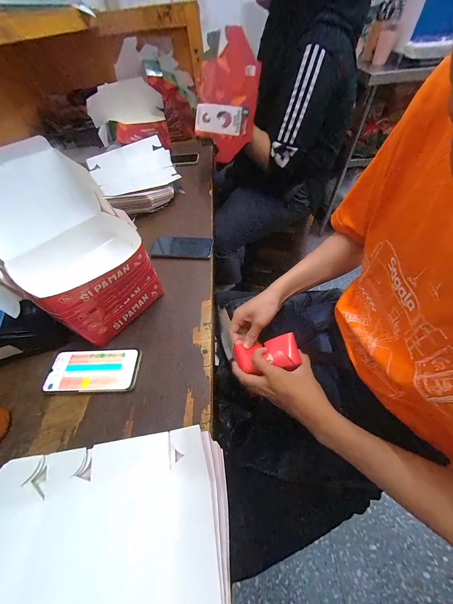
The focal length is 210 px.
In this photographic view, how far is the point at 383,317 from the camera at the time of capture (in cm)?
31.5

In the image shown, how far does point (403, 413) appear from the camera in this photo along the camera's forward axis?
30.6 cm

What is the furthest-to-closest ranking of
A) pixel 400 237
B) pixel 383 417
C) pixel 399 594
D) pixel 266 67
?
pixel 399 594, pixel 266 67, pixel 383 417, pixel 400 237

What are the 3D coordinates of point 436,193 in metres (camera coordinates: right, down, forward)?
(0.207, -0.107, 0.206)

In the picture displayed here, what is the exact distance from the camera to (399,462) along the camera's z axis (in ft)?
0.885

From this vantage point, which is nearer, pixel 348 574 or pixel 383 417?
pixel 383 417

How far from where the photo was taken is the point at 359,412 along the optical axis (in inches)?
15.95

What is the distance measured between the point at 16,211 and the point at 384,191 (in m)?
0.604

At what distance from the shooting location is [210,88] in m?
0.580

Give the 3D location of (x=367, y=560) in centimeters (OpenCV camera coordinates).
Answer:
(50.3, 92.2, 74.7)

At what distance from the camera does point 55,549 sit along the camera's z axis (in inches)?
10.30

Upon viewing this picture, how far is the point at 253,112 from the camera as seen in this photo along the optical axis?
60.3 centimetres

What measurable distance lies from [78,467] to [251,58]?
3.521ft

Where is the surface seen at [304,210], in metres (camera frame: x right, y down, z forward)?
(0.334, -0.392, 0.900)

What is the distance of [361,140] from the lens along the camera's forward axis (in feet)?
3.905

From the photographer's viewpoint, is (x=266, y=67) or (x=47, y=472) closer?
(x=47, y=472)

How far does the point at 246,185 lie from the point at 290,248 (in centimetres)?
45.1

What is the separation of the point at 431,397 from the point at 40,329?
585 mm

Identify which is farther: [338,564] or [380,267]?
[338,564]

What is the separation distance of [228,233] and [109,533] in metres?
0.857

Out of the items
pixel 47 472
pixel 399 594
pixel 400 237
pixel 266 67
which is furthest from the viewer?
pixel 399 594

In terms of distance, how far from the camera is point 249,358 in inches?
15.93

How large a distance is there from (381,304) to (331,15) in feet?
2.340
